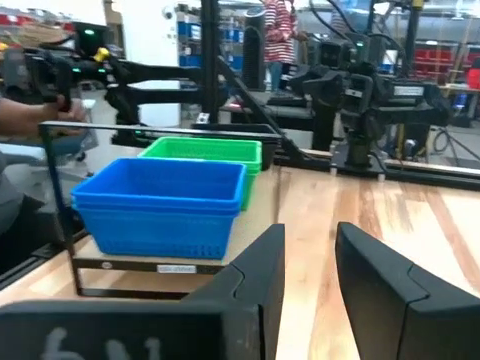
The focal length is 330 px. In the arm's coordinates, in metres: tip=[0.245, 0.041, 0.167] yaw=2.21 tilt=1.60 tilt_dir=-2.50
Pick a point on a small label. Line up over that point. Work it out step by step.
Small label: at (182, 269)
Spot straight below the gripper: below the picture
Offset right in the picture ≈ -0.101 m
Offset up in the picture ≈ 0.179 m
Picture right, in the arm's axes = (cos(yaw), sin(yaw)) = (cos(2.21), sin(2.21)) = (-0.597, 0.803)
Picture up, in the arm's axes = (-sin(yaw), cos(yaw)) = (-0.803, -0.597)
Move = offset right · picture right + offset up · picture up = -0.101 · (-0.597, 0.803) + 0.179 · (-0.803, -0.597) = (-0.083, -0.188) m
New position = tip + move = (0.245, 0.041) + (-0.083, -0.188) = (0.162, -0.147) m
Distance to move = √((-0.083)² + (-0.188)²) = 0.206 m
Lined up before moving (within 0.02 m)? 0.206 ≥ 0.02, so no
